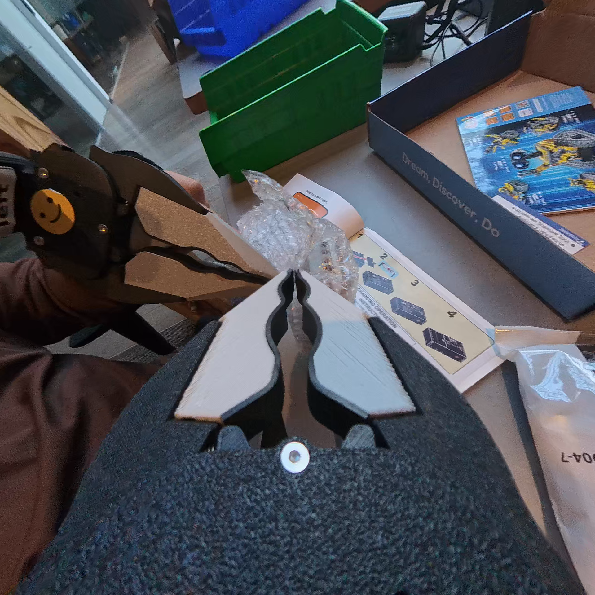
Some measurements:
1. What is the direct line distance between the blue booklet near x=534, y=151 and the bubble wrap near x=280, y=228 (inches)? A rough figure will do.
12
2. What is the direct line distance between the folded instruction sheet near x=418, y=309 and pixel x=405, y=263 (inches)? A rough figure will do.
2
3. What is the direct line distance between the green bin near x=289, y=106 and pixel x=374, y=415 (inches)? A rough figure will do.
17
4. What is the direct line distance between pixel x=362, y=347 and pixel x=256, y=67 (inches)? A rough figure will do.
24
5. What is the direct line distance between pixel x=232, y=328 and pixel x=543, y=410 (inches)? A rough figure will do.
8
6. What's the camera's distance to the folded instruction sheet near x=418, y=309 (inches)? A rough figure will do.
10
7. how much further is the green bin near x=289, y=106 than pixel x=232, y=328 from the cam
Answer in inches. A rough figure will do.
11
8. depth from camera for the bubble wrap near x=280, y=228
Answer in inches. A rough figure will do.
7
